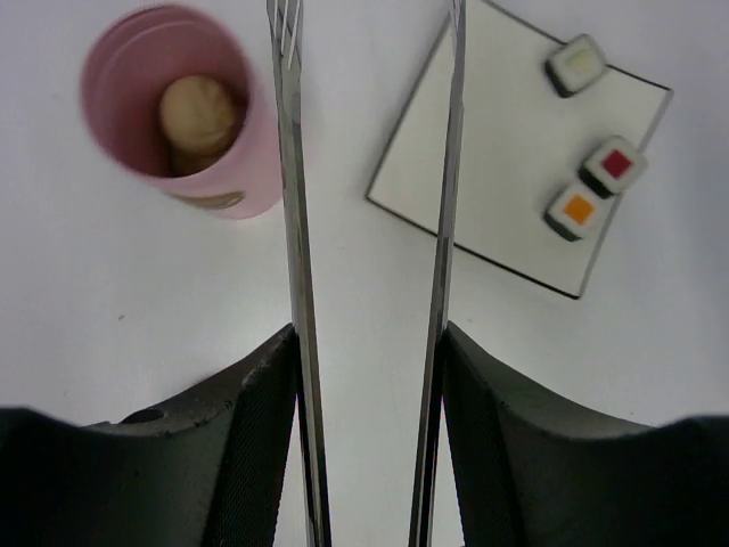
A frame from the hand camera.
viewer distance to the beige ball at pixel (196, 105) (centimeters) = 33.8
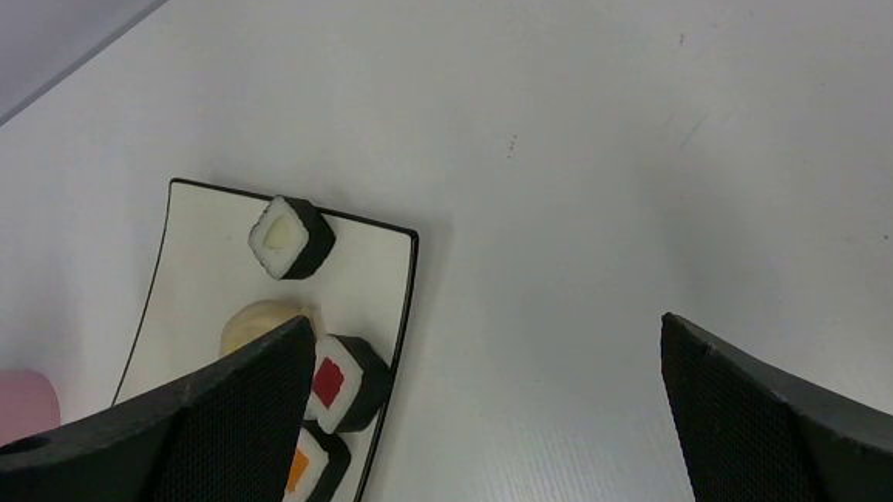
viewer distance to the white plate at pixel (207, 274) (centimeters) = 41.3
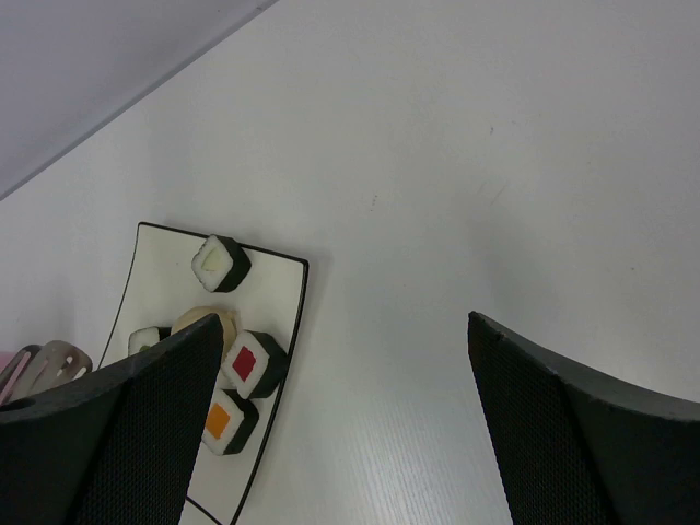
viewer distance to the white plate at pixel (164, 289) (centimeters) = 42.3
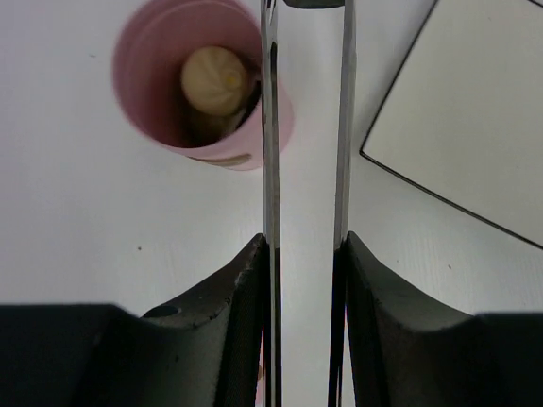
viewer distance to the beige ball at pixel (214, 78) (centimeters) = 31.1
